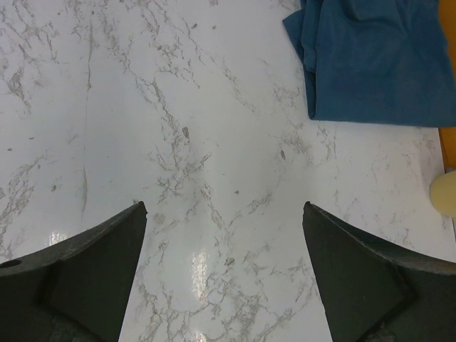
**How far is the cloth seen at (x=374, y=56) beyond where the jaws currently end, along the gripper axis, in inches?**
12.3

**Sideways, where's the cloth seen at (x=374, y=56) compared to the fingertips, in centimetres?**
22.3 to the right

